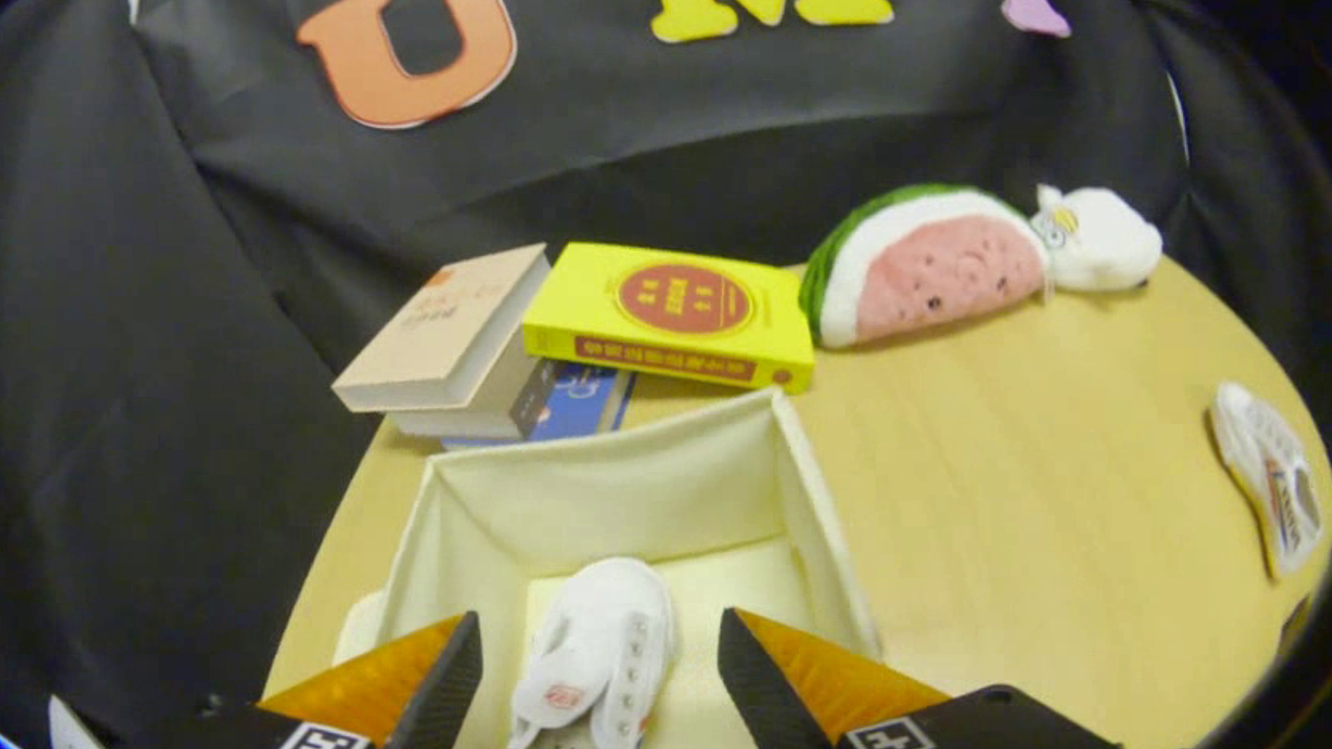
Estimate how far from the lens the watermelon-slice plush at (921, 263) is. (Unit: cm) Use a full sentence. The watermelon-slice plush at (921, 263) appears at a camera distance of 40.5 cm.
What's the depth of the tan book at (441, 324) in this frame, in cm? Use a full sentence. The distance from the camera to the tan book at (441, 324) is 51.0 cm.
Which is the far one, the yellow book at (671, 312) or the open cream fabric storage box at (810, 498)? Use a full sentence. Between the yellow book at (671, 312) and the open cream fabric storage box at (810, 498), the more distant from the lens is the yellow book.
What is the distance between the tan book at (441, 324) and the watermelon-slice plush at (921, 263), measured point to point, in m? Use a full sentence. The Euclidean distance from the tan book at (441, 324) to the watermelon-slice plush at (921, 263) measures 0.481 m.
